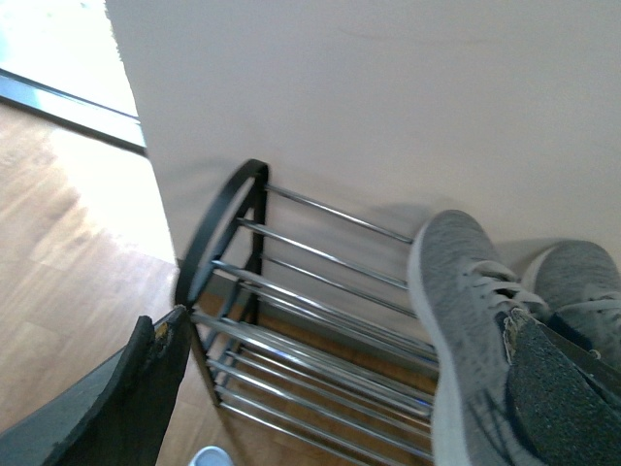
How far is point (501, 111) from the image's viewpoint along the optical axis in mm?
317

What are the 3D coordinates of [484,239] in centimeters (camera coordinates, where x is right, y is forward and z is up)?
(16.8, 37.2, -0.1)

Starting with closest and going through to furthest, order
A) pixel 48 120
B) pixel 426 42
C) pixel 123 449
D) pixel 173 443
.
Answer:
pixel 123 449 → pixel 426 42 → pixel 173 443 → pixel 48 120

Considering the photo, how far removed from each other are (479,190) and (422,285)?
114mm

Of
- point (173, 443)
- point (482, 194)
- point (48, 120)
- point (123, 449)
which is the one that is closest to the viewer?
point (123, 449)

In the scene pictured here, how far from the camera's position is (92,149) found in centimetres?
107.7

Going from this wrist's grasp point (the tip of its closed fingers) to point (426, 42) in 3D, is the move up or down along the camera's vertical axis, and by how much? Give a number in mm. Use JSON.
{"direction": "up", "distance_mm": 172}

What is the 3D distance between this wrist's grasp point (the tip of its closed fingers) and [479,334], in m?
0.225

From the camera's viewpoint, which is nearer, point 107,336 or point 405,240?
point 405,240

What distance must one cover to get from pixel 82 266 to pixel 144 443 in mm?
930

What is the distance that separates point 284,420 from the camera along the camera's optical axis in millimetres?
753

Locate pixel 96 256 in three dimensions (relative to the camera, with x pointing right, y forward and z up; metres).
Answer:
(-0.494, 0.890, -0.042)

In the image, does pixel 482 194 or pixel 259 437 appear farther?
pixel 259 437

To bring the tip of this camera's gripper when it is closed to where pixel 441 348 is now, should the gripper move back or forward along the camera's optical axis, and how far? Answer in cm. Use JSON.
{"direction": "forward", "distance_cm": 23.0}

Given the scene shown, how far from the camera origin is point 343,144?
0.391m

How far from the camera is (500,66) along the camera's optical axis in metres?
0.292

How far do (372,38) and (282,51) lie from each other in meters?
0.081

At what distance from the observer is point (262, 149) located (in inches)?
17.01

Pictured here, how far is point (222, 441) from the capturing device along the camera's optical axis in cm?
72.1

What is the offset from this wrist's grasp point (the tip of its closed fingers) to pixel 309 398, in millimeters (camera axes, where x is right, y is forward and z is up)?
(-12, 685, -303)

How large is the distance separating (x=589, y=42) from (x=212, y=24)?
0.293 metres

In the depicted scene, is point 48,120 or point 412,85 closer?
point 412,85

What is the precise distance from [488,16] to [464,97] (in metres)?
0.063

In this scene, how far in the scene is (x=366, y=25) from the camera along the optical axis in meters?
0.300

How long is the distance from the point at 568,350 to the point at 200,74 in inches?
15.62

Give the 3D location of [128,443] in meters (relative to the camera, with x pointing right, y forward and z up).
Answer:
(-0.034, 0.072, -0.038)

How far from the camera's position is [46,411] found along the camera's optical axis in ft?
0.209
